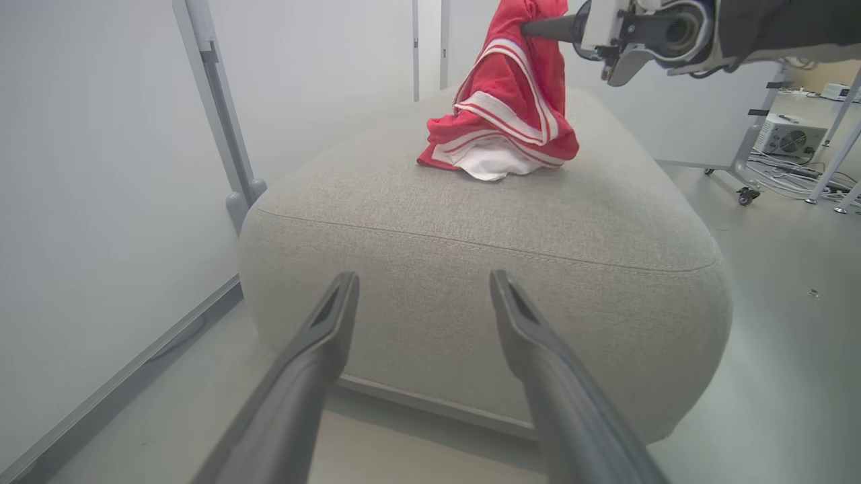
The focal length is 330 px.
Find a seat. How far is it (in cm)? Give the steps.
Pixel: (471, 222)
Edges: (238, 248), (725, 270)
Size in the image = sqrt((725 - 238)^2 + (270 - 248)^2) = 487 px
True size ≈ 52.5 cm
Distance from the camera = focal length * true size / size in the image = 330 * 52.5 / 487 = 35.6 cm
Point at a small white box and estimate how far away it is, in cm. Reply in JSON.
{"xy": [790, 137], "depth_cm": 130.1}
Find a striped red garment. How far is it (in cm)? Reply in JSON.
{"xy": [504, 114], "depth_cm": 34.5}
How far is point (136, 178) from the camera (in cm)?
48.2
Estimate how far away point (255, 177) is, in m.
0.725
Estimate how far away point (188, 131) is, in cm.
55.2
